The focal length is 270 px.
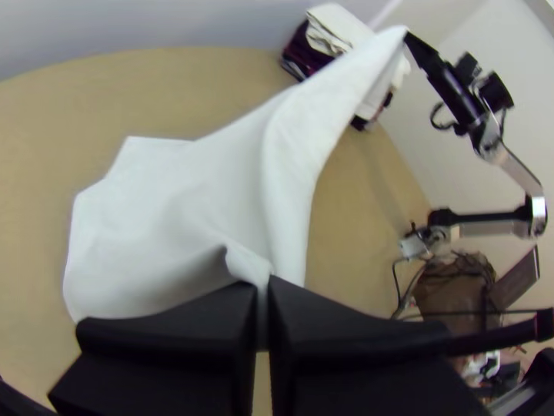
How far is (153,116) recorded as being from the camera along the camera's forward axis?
41.0cm

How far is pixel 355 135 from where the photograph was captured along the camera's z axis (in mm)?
720

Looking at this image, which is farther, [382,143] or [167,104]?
[382,143]

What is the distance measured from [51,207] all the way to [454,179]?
2034mm

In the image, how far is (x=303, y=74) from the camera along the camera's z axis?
0.66 meters

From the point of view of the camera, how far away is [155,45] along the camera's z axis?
527mm

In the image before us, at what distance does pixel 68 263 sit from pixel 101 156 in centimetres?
17.2

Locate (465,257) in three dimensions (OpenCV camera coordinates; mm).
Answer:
(742, 188, 839)

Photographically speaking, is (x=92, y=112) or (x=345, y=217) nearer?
(x=92, y=112)

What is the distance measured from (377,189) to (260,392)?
0.54 meters

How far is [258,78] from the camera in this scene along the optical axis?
60.7cm

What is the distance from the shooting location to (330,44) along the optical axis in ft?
1.90

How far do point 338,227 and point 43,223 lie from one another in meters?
0.51

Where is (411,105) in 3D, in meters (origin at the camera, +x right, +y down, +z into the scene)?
(1.018, -0.772, 1.712)

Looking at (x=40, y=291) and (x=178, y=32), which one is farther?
(x=178, y=32)

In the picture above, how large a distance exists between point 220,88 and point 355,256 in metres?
0.45

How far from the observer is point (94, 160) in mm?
324

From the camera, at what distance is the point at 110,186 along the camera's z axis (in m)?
0.32

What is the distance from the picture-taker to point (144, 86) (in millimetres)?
425

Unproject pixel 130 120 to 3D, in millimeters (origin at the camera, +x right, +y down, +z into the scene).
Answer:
(-246, -150, 383)

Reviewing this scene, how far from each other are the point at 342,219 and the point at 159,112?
41.2 centimetres

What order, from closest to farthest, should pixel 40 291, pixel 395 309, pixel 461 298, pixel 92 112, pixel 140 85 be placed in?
pixel 40 291
pixel 92 112
pixel 140 85
pixel 395 309
pixel 461 298

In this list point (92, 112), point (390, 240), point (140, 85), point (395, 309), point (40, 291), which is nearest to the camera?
point (40, 291)
